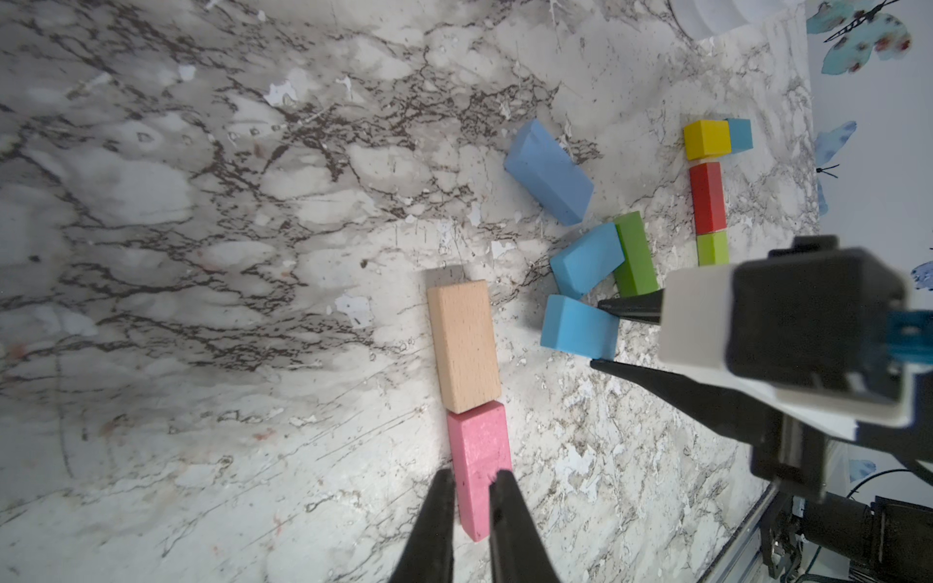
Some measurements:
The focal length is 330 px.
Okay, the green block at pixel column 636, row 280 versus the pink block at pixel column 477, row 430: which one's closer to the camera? pink block
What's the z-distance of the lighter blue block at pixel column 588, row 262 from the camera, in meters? 0.215
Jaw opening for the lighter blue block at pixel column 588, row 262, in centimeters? 3.2
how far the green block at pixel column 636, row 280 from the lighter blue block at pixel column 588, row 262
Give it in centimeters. 5.4
